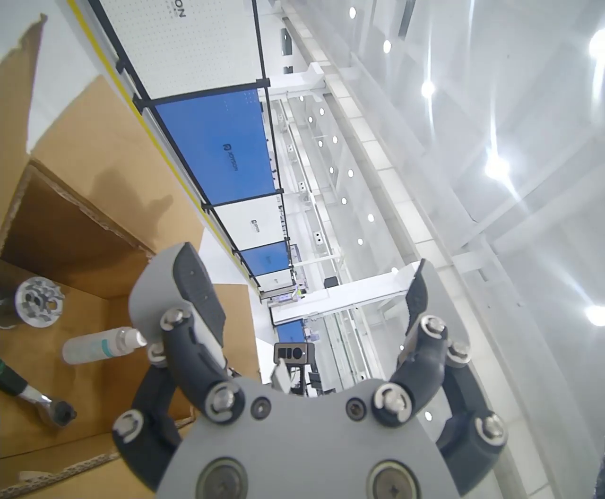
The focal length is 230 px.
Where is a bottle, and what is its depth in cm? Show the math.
Location: (98, 345)
Opposite edges: (100, 332), (106, 359)
Span in pixels = √((106 − 100)² + (359 − 332)²) = 28 px
Real span ≈ 3.8 cm
Distance = focal length × real span ÷ span in pixels = 230 × 3.8 ÷ 28 = 31.2 cm
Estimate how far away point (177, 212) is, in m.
0.365
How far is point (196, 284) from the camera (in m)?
0.092
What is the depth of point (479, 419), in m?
0.061
